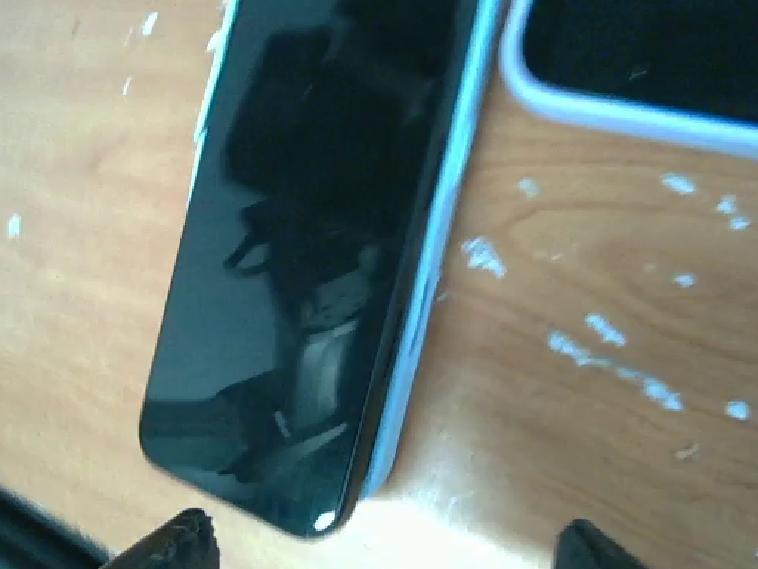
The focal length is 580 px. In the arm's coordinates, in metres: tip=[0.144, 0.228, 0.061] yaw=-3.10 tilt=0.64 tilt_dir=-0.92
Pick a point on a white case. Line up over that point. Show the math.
White case: at (553, 102)
Spot straight below the gripper: (477, 474)
Gap right in the image ≈ 0.022 m
Gap up in the image ≈ 0.085 m
Image right, in the arm's axes = (cos(yaw), sin(yaw)) = (cos(-3.10), sin(-3.10)) = (-0.999, -0.042)
Image up, in the arm's axes = (-sin(yaw), cos(yaw)) = (0.042, -0.999)
Move = gap right × image right + gap up × image up = 0.022 × (-0.999, -0.042) + 0.085 × (0.042, -0.999) = (-0.018, -0.086) m
Goal = tip + move = (0.144, 0.228) + (-0.018, -0.086) = (0.126, 0.142) m
Distance to move = √((-0.018)² + (-0.086)²) = 0.088 m
Lined up to begin with (within 0.02 m)? 0.088 ≥ 0.02, so no
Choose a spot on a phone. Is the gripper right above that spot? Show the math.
Phone: at (337, 127)
Spot straight below the gripper: (477, 474)
Gap right in the image ≈ -0.029 m
Gap up in the image ≈ 0.087 m
Image right, in the arm's axes = (cos(yaw), sin(yaw)) = (cos(-3.10), sin(-3.10)) = (-0.999, -0.042)
Image up, in the arm's axes = (-sin(yaw), cos(yaw)) = (0.042, -0.999)
Move = gap right × image right + gap up × image up = -0.029 × (-0.999, -0.042) + 0.087 × (0.042, -0.999) = (0.033, -0.086) m
Goal = tip + move = (0.144, 0.228) + (0.033, -0.086) = (0.177, 0.142) m
Distance to move = √(0.033² + (-0.086)²) = 0.092 m
Lined up (within 0.02 m)? 0.092 ≥ 0.02, so no
